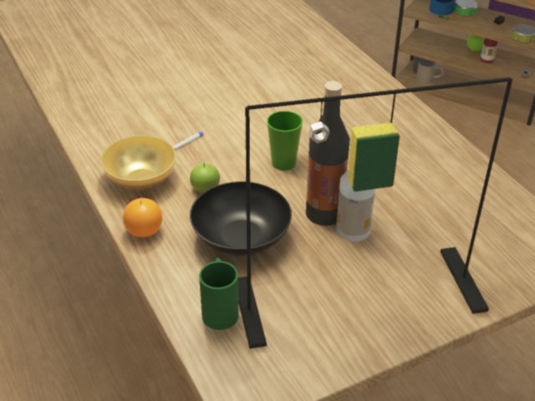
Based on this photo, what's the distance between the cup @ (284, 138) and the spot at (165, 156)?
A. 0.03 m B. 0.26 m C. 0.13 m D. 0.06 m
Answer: B.
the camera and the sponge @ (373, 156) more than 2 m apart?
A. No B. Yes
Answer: A.
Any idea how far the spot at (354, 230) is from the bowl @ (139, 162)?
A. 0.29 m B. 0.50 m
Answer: B.
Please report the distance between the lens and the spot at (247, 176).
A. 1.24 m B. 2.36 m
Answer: A.
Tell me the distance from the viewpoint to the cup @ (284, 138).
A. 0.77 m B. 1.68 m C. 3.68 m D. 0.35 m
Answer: B.
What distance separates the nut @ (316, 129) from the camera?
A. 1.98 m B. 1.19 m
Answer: B.
